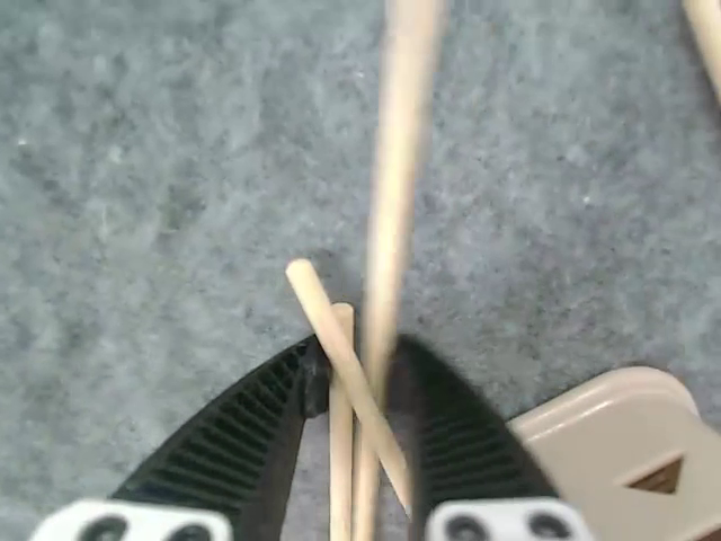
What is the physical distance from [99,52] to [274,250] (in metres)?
0.05

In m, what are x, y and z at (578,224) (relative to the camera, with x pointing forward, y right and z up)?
(0.110, 0.045, 0.010)

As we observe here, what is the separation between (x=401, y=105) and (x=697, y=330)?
8.8 cm

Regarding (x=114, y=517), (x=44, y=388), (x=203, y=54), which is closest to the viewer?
(x=114, y=517)

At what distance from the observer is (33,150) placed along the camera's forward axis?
0.318 ft

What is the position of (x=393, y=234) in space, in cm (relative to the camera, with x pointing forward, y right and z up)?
(10.7, 0.5, 0.8)

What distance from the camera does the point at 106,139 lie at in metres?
0.10

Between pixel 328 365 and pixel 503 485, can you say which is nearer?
pixel 503 485

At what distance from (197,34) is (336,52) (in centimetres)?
2.5

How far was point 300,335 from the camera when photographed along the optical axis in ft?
0.37

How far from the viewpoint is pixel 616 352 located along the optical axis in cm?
12.1

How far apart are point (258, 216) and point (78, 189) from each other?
35mm

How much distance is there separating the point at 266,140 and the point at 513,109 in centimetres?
4.9

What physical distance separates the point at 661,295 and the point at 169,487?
0.357 feet

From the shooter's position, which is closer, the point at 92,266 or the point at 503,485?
the point at 503,485

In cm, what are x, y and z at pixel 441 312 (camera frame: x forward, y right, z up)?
(11.4, 1.6, -0.9)

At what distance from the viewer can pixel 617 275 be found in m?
0.11

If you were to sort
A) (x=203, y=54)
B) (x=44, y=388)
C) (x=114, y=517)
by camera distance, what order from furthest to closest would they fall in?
(x=44, y=388)
(x=203, y=54)
(x=114, y=517)

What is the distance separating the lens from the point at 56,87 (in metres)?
0.09

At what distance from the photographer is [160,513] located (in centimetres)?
7.5

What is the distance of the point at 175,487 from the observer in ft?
0.27

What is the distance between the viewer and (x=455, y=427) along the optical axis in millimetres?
96
